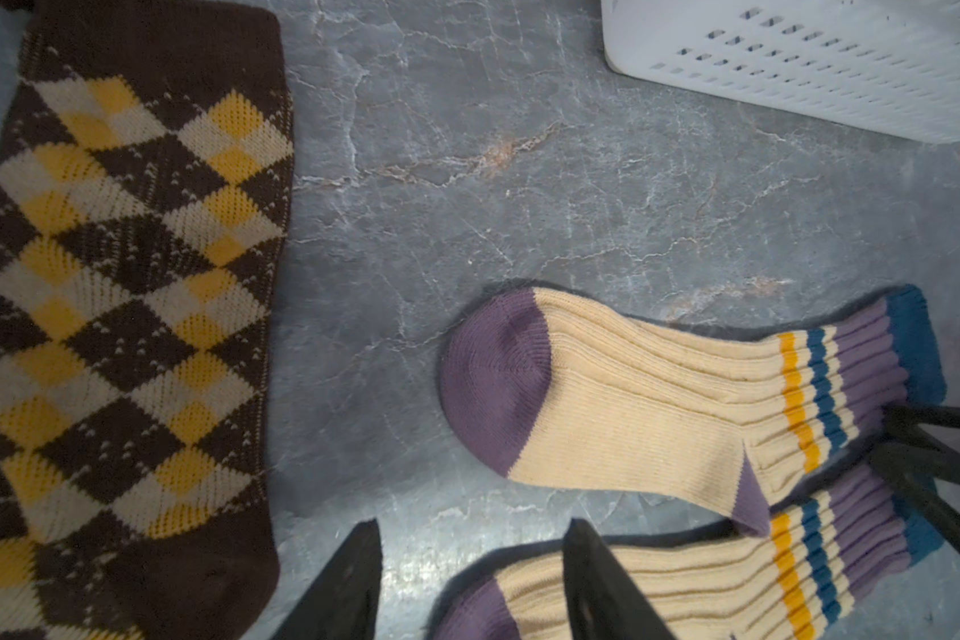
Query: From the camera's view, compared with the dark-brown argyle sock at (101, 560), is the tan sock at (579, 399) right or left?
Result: right
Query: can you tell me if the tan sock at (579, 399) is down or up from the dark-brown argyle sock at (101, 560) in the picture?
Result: up
